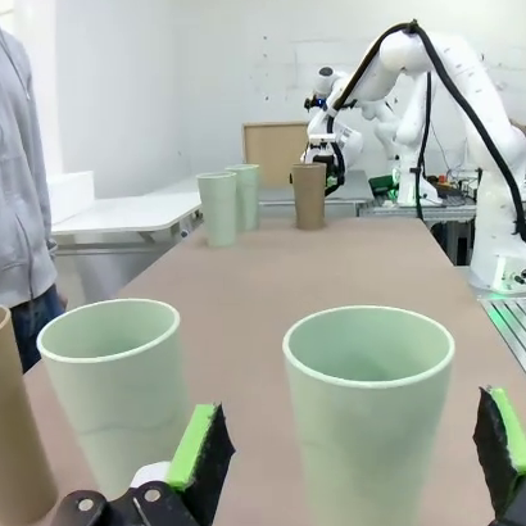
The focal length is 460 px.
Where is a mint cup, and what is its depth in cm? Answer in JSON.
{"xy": [370, 368], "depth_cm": 28.1}
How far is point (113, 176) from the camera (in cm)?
246.1
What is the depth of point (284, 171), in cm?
255.8
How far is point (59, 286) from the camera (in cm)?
221.5
